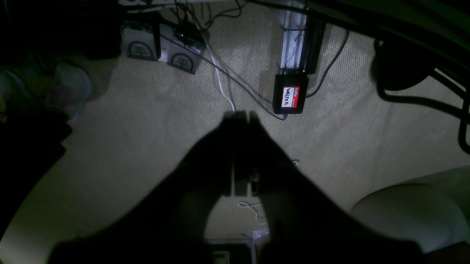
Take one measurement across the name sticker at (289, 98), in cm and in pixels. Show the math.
Real size: about 6.7 cm
Edges: (289, 108), (291, 86)
Size in the image = sqrt((291 - 289)^2 + (108 - 86)^2) = 22 px
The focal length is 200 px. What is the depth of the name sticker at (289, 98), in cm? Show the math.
Distance = focal length * real size / size in the image = 200 * 6.7 / 22 = 60.9 cm
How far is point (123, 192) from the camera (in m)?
1.042
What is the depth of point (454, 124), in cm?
81.8
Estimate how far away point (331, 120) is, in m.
0.796
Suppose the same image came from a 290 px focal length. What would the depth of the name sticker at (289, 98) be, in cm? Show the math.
Distance = focal length * real size / size in the image = 290 * 6.7 / 22 = 88.3 cm
